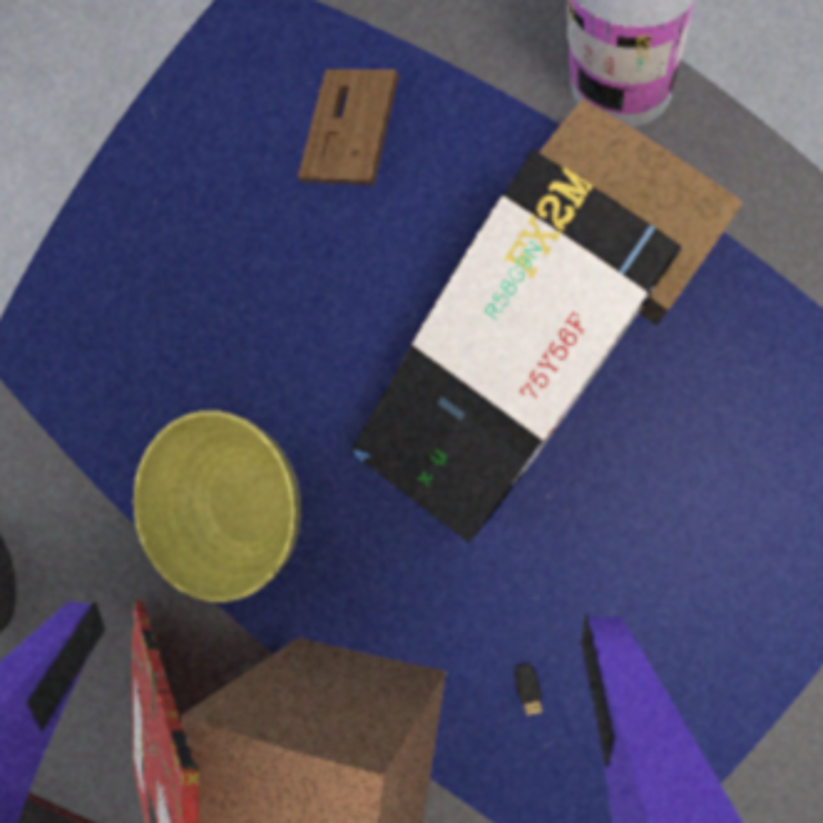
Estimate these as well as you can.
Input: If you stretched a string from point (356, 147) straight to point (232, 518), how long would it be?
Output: 21.7 centimeters.
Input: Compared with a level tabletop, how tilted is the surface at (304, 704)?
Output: 90 deg.
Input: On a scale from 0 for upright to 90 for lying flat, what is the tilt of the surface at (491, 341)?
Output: 72 deg.
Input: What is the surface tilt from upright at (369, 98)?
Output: 90 deg.
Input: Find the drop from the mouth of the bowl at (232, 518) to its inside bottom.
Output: 4.1 centimeters.
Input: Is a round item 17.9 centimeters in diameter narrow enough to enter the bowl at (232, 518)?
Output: No.
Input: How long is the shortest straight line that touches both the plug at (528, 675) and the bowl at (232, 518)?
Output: 12.8 centimeters.
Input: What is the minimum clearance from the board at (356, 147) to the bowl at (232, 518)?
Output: 13.9 centimeters.
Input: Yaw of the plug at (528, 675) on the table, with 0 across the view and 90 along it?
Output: 76 deg.
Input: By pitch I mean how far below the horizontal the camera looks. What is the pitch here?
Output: 76 deg.
